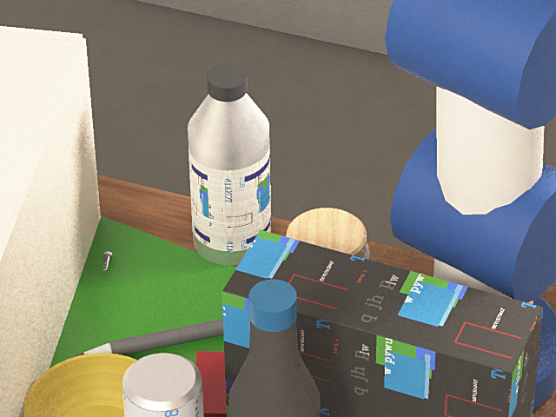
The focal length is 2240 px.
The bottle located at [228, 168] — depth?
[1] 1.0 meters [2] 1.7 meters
2

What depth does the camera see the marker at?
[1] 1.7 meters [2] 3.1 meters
1

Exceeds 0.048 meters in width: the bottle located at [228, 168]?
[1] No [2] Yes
2

